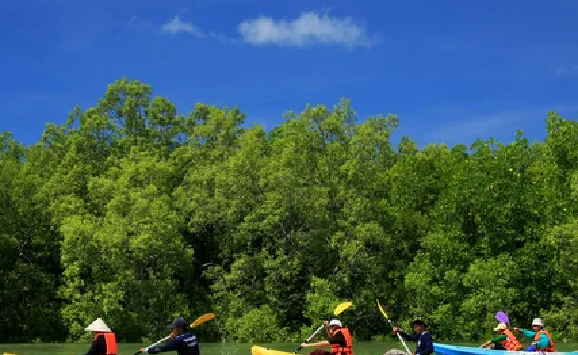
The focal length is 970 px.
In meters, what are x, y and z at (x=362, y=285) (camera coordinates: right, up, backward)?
(3.57, -5.25, -47.35)

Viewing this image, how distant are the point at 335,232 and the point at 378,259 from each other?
2.67 meters

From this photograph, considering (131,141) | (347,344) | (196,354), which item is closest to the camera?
(196,354)

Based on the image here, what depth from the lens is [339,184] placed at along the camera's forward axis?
48960 mm

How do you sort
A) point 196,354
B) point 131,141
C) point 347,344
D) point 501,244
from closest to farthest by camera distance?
point 196,354
point 347,344
point 501,244
point 131,141

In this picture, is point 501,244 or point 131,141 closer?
point 501,244

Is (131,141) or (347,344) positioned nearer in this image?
(347,344)

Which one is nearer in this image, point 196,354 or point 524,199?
point 196,354

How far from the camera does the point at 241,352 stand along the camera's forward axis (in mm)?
34909

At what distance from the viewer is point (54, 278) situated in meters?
51.8

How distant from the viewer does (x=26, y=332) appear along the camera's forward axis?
50.5 m

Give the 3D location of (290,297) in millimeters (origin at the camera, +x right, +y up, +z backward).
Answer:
(66, -5878, -47560)

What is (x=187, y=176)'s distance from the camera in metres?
52.0

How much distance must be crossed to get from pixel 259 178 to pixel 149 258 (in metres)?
6.76

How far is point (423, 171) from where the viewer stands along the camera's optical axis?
51944 millimetres

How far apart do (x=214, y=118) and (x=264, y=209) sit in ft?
33.0

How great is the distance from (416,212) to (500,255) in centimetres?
674

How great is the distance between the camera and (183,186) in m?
52.9

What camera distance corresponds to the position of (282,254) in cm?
4720

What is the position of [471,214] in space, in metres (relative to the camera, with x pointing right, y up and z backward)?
(8.71, -1.78, -46.37)

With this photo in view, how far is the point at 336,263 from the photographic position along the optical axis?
159ft

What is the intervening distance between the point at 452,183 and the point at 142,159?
17.4m

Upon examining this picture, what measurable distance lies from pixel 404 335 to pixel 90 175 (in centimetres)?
3348
